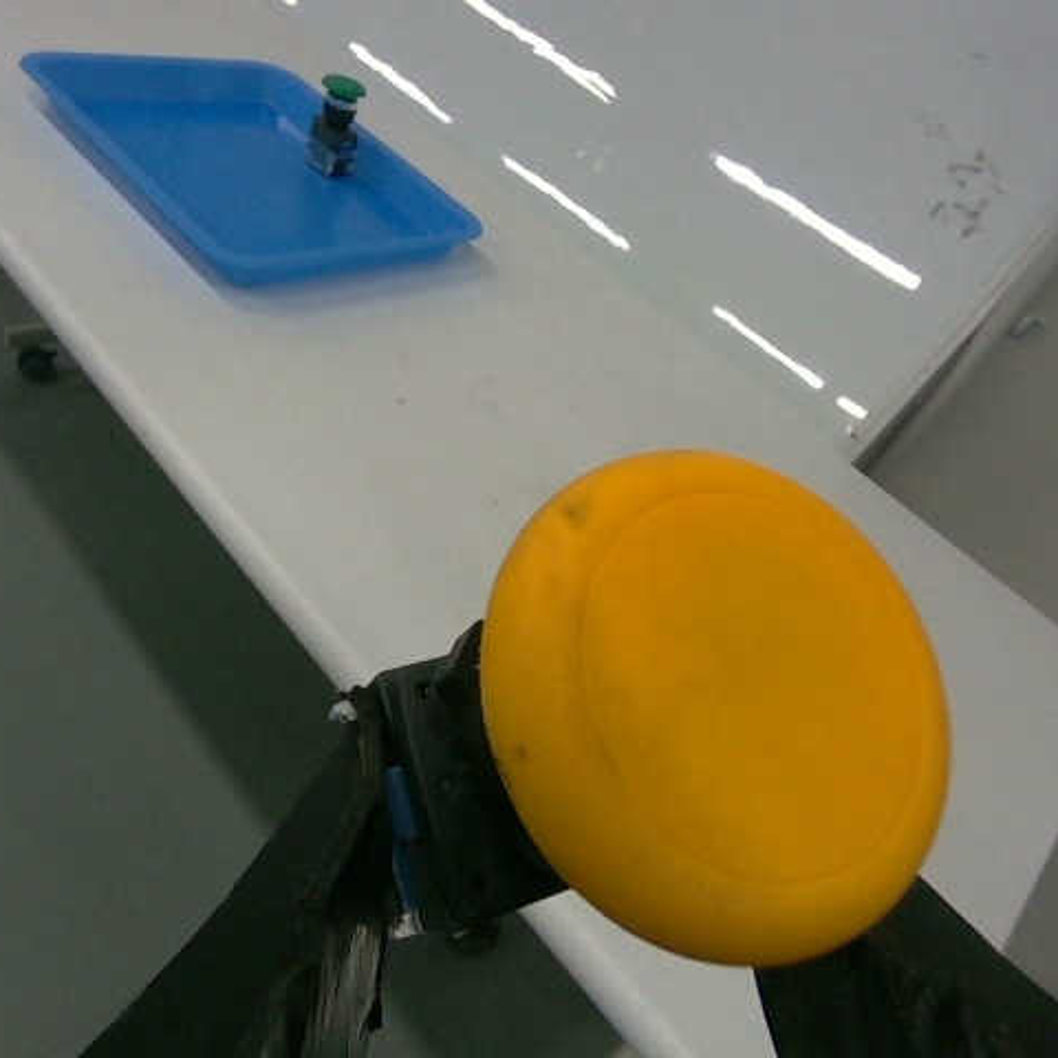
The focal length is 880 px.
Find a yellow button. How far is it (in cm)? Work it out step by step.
Pixel: (715, 710)
Edges: (596, 470), (835, 947)
Apparent size = √((835 - 596)² + (947 - 470)²) = 534 px
Physical size ≈ 3.9 cm
Distance from the camera = focal length × physical size / apparent size = 880 × 3.9 / 534 = 6.4 cm
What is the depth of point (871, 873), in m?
0.06
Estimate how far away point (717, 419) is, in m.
0.71
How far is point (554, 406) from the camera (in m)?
0.64
